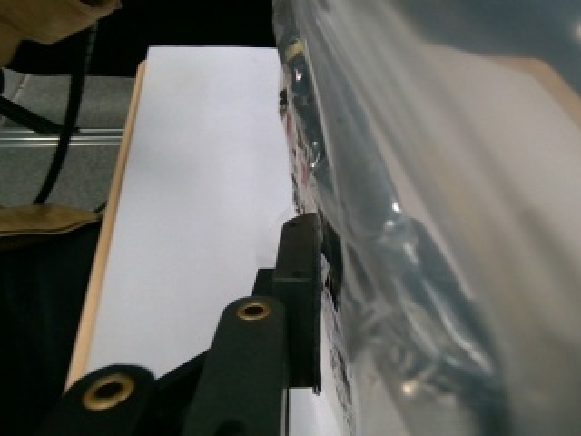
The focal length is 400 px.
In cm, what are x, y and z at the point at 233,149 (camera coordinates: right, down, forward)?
(-5.5, -6.7, 39.2)

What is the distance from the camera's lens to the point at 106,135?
4.545 feet

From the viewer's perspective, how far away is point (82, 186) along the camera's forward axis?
1.251m

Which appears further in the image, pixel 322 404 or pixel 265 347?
pixel 322 404

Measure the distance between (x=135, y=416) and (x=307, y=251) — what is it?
0.049m

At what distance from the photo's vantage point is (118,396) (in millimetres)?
58

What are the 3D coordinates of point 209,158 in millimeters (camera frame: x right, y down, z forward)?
(-76, -56, 383)

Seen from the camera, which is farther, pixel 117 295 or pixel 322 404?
pixel 117 295

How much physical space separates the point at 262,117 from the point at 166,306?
227 mm

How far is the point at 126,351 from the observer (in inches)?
10.48

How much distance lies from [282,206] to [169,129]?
0.492 ft

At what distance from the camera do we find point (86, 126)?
1409mm

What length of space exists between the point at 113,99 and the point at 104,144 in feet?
0.811

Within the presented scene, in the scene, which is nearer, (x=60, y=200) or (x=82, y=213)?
(x=82, y=213)

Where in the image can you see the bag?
(442, 226)

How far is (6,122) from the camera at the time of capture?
4.601 feet

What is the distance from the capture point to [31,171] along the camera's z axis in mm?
1277

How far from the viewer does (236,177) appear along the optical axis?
1.212ft
